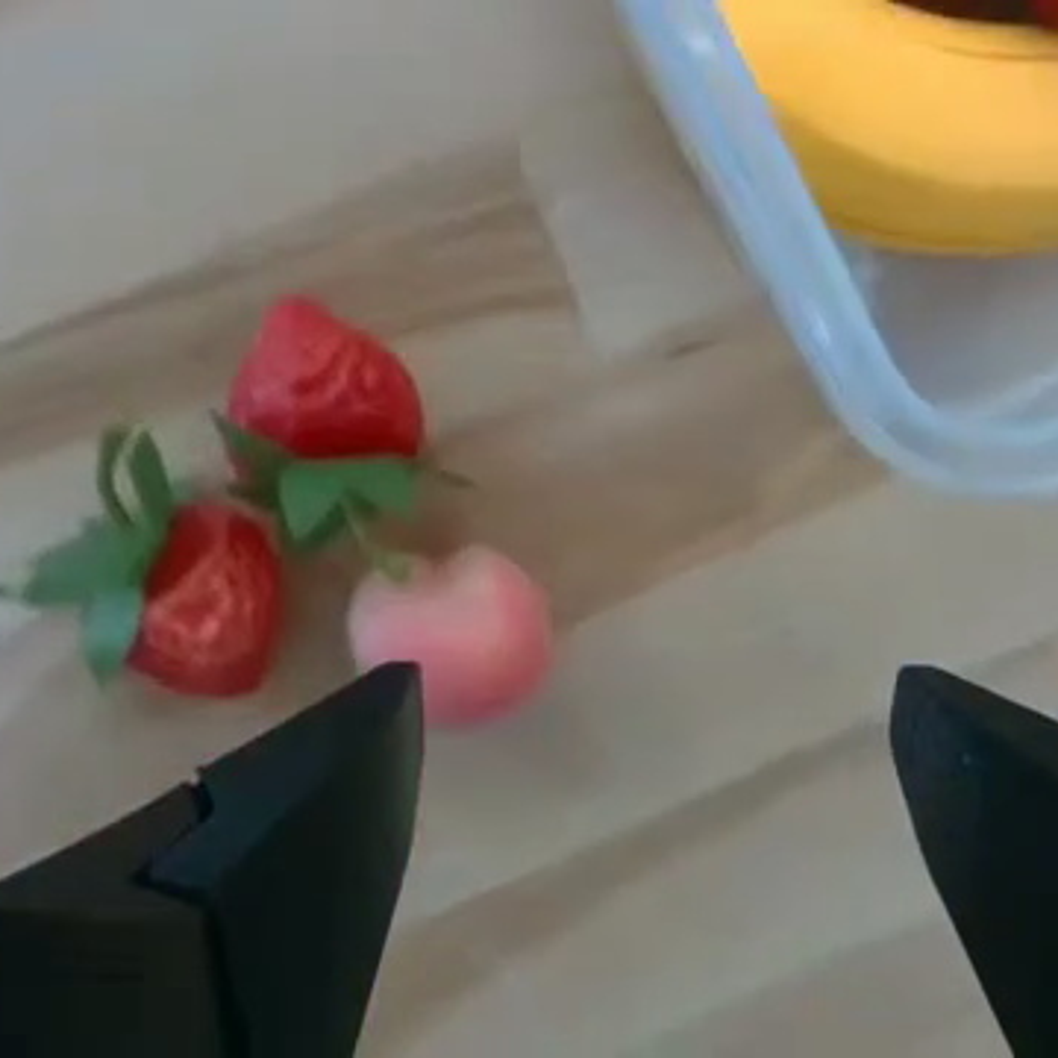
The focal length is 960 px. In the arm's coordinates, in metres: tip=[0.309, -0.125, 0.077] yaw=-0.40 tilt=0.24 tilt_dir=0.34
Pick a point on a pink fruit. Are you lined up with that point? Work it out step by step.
Pink fruit: at (454, 630)
Where the gripper would land: (559, 566)
Error right in the picture ≈ -0.021 m
Error up in the picture ≈ -0.004 m
Picture right, in the arm's axes = (cos(yaw), sin(yaw)) = (cos(-0.40), sin(-0.40)) = (0.921, -0.389)
Picture up, in the arm's axes = (-sin(yaw), cos(yaw)) = (0.389, 0.921)
Move = error right × picture right + error up × picture up = -0.021 × (0.921, -0.389) + (-0.004) × (0.389, 0.921) = (-0.021, 0.004) m
New position = tip + move = (0.309, -0.125) + (-0.021, 0.004) = (0.288, -0.121) m
Length of the move = √((-0.021)² + 0.004²) = 0.021 m
Lined up (within 0.02 m)? 0.021 ≥ 0.02, so no
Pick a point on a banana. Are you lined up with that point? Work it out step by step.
Banana: at (965, 121)
Where the gripper would land: (559, 566)
Error right in the picture ≈ 0.065 m
Error up in the picture ≈ 0.078 m
Picture right, in the arm's axes = (cos(yaw), sin(yaw)) = (cos(-0.40), sin(-0.40)) = (0.921, -0.389)
Picture up, in the arm's axes = (-sin(yaw), cos(yaw)) = (0.389, 0.921)
Move = error right × picture right + error up × picture up = 0.065 × (0.921, -0.389) + 0.078 × (0.389, 0.921) = (0.090, 0.047) m
New position = tip + move = (0.309, -0.125) + (0.090, 0.047) = (0.399, -0.078) m
Length of the move = √(0.090² + 0.047²) = 0.102 m
Lined up (within 0.02 m)? 0.102 ≥ 0.02, so no
